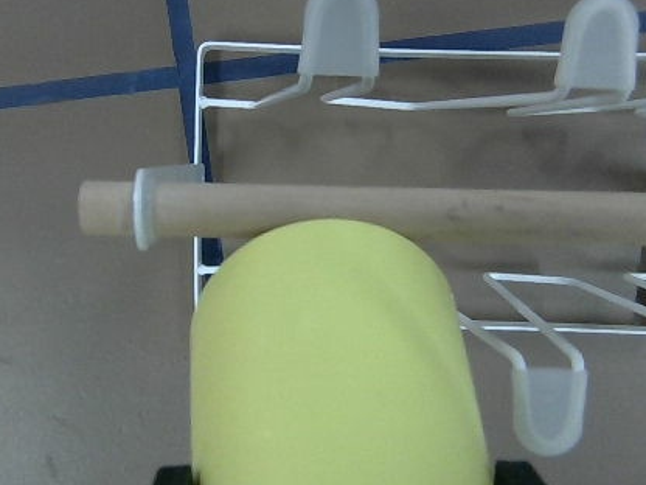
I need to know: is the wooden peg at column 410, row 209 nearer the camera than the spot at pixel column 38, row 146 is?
Yes

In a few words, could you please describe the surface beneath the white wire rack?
Brownish-grey surface with blue lines

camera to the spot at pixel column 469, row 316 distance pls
Approximately 36.0 cm.

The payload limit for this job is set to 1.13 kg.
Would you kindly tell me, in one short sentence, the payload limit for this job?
The payload limit is 1.13 kg.

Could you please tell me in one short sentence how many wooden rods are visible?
There is one wooden rod.

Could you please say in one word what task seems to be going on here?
Placing

